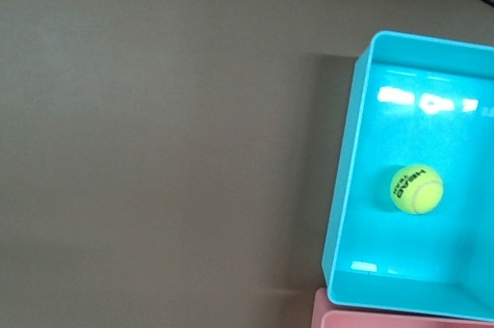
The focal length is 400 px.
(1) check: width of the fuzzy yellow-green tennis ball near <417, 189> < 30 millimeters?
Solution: No.
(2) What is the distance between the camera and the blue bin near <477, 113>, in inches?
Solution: 22 inches.
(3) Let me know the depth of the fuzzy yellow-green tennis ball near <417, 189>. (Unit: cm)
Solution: 50 centimeters.
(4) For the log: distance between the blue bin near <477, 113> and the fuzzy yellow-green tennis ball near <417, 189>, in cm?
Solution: 16 centimeters.
